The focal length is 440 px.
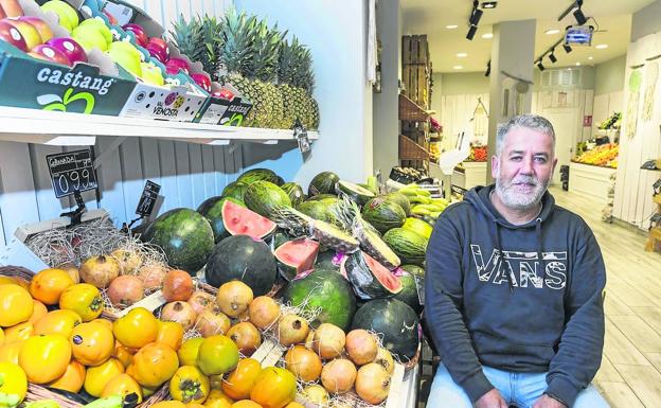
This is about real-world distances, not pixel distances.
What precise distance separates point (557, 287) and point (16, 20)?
1791mm

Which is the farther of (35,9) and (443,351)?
(443,351)

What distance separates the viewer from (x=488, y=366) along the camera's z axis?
1657mm

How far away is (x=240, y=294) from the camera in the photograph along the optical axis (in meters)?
1.34

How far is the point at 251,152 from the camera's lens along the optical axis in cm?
310

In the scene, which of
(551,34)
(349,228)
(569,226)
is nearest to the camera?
(569,226)

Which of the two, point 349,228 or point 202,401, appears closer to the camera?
point 202,401

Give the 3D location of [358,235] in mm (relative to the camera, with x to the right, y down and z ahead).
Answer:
(118, 133, 1846)

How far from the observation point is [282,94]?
248 centimetres

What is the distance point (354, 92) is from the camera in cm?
301

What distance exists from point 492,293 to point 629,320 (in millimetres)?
2771

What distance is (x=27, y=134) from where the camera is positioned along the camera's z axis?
945mm

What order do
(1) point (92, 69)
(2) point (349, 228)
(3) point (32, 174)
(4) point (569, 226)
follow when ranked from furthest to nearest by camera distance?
(2) point (349, 228), (4) point (569, 226), (3) point (32, 174), (1) point (92, 69)

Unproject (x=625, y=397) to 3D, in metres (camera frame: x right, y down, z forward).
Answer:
(1.72, 1.13, 2.57)

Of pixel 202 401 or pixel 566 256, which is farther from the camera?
pixel 566 256

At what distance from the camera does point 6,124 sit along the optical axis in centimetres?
85

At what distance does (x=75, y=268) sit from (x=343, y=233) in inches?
38.6

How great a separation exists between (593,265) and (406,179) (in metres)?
2.48

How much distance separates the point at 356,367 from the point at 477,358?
1.59 feet

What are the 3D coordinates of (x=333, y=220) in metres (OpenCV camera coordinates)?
(0.01, 0.08, 2.04)

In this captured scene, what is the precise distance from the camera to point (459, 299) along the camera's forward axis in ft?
5.43

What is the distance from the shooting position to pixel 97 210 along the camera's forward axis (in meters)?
1.58

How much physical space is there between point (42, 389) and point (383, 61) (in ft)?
16.7
